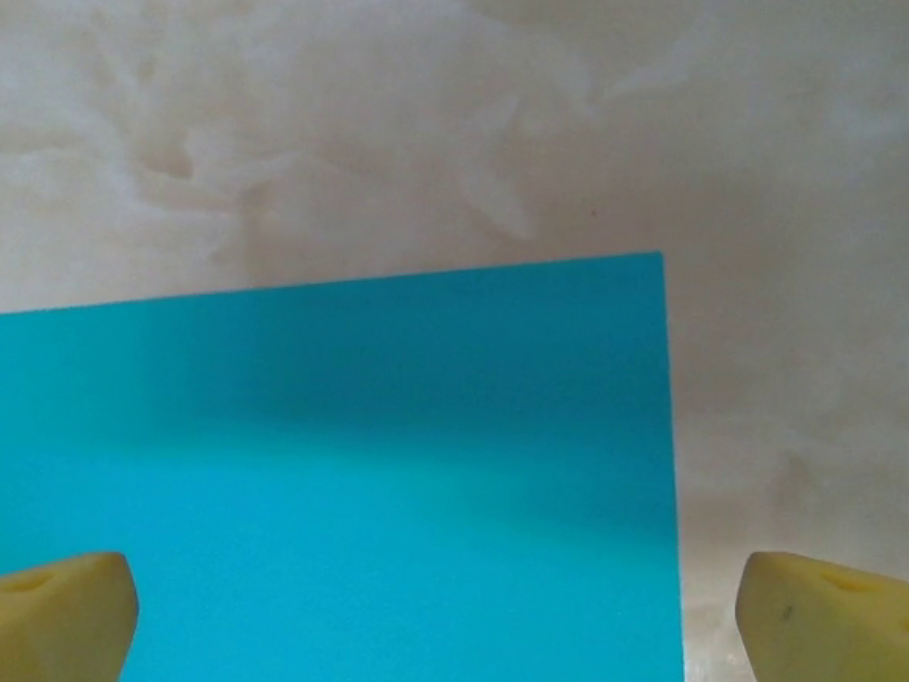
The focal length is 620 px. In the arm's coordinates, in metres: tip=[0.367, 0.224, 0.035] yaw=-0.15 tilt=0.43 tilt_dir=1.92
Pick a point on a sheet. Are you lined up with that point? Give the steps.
Sheet: at (340, 486)
Spot straight below the gripper: (467, 522)
Error right in the image ≈ -0.025 m
Error up in the image ≈ 0.005 m
Image right, in the arm's axes = (cos(yaw), sin(yaw)) = (cos(-0.15), sin(-0.15)) = (0.989, -0.149)
Image up, in the arm's axes = (-sin(yaw), cos(yaw)) = (0.149, 0.989)
Move = error right · image right + error up · image up = -0.025 · (0.989, -0.149) + 0.005 · (0.149, 0.989) = (-0.024, 0.009) m
Target = tip + move = (0.367, 0.224) + (-0.024, 0.009) = (0.343, 0.233) m
Length of the move = √((-0.024)² + 0.009²) = 0.026 m
Lined up (within 0.02 m)? 0.026 ≥ 0.02, so no
